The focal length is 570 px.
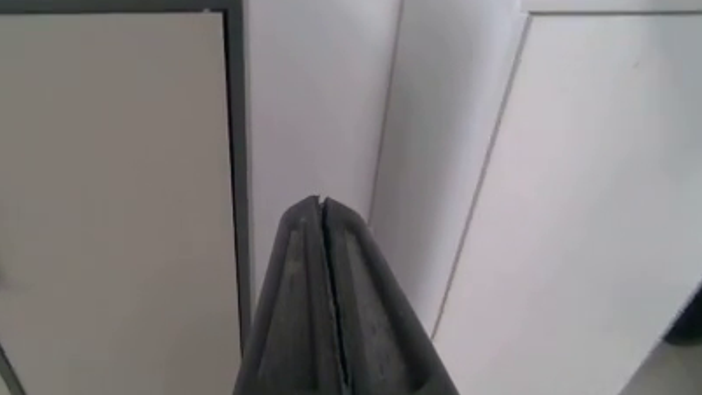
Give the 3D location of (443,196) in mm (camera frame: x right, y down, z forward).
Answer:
(75, 0, 503)

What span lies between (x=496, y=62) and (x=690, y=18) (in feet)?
0.36

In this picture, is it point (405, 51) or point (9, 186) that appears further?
point (405, 51)

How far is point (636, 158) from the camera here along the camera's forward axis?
1.456 feet

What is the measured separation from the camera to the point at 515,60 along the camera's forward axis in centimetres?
38.3

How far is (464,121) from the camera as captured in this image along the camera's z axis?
0.46 m

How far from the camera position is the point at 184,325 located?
501 millimetres

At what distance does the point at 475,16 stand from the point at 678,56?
0.419ft

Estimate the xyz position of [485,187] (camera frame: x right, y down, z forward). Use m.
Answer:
(0.095, -0.006, 0.440)

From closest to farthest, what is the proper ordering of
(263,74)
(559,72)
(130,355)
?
(559,72), (130,355), (263,74)

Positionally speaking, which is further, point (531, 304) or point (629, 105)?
point (531, 304)

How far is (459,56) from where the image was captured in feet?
1.53

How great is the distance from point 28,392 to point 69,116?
1.167 ft

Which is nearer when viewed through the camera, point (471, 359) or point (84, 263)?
point (84, 263)

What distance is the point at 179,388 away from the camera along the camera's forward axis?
566 mm

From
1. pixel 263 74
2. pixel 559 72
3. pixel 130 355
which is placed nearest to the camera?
pixel 559 72

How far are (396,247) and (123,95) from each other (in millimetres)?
384

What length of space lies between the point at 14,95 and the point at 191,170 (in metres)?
0.12

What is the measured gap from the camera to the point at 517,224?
0.47 metres

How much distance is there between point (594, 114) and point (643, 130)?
42 millimetres

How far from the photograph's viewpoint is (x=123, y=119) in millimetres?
367

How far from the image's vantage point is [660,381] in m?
0.92

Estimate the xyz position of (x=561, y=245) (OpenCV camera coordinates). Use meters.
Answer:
(0.167, 0.040, 0.495)
